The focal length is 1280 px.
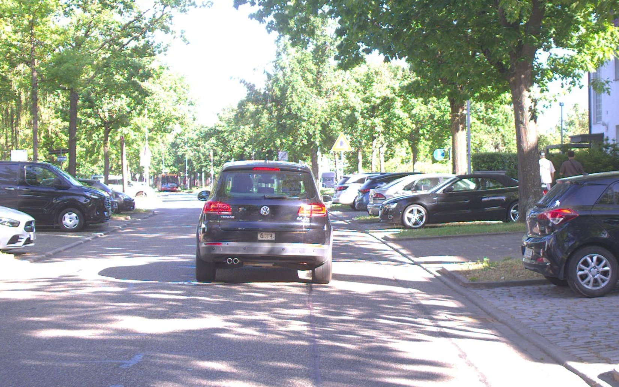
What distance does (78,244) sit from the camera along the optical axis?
1106 inches

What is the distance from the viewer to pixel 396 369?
996 cm

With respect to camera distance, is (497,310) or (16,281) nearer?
(497,310)

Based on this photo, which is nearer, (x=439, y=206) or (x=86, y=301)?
(x=86, y=301)

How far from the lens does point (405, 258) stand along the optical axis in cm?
2268

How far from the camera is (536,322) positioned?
13.2 m

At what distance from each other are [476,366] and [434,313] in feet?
13.5

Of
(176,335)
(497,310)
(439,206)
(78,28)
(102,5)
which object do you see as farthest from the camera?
(102,5)

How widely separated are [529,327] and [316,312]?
2.29 metres

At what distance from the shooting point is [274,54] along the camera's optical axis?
79.7 m

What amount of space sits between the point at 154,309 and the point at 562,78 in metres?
19.2

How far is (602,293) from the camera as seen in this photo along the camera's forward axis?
14964 millimetres

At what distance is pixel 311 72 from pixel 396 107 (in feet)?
79.4

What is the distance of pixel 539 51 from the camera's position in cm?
2904

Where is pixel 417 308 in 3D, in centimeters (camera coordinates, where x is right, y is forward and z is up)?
(122, 1456, -129)

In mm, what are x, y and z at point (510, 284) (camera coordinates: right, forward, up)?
(2667, 17012, -1203)

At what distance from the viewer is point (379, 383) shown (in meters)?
9.30

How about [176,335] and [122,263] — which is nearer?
[176,335]

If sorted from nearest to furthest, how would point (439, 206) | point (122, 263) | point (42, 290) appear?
point (42, 290) < point (122, 263) < point (439, 206)

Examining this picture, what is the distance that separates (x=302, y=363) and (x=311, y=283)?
22.8 ft

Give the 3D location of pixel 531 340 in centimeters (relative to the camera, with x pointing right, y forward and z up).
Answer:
(210, 1214, -138)

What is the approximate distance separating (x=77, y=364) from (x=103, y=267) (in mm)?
10144

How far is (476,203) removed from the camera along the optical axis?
1317 inches
